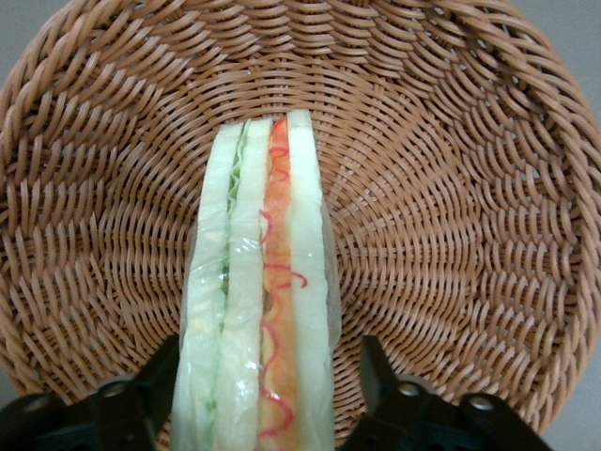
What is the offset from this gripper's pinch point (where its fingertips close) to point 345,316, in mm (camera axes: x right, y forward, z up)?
(37, 54, 1)

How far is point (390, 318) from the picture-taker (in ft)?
0.710

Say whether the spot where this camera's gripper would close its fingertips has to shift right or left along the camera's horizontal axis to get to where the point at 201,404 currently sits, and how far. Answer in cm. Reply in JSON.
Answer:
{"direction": "left", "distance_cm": 1.8}

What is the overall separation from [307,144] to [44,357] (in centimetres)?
17.2

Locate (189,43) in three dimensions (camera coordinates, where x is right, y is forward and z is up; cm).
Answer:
(-5.4, 17.2, 8.9)

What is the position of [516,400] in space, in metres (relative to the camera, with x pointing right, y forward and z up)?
(0.108, 0.182, -0.086)

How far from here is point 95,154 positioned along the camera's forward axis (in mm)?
188

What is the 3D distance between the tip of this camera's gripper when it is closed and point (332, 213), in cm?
8.0

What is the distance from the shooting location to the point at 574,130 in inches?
5.89

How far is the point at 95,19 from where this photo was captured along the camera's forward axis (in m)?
0.147

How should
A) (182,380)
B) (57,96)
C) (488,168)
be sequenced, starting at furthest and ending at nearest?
(488,168) > (57,96) > (182,380)

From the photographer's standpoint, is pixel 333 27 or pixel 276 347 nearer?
pixel 276 347

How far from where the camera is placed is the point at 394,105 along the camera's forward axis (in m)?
0.192

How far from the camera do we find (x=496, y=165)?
18.3cm

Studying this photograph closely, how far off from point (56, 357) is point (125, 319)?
0.038 meters

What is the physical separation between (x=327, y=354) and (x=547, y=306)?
127 mm

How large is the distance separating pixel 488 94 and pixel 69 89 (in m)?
0.189

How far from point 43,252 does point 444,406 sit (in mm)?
197

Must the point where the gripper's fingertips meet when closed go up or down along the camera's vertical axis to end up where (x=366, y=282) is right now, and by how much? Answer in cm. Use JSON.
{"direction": "up", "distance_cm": 2.2}

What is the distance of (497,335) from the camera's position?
19.8cm

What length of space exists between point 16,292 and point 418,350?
0.218 metres

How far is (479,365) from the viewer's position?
0.662 ft

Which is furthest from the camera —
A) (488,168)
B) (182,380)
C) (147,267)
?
(147,267)

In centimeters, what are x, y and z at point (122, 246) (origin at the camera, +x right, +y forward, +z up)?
(-10.4, 20.8, -0.9)

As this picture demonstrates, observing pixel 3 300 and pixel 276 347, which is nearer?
pixel 276 347

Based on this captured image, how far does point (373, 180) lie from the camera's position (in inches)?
7.92
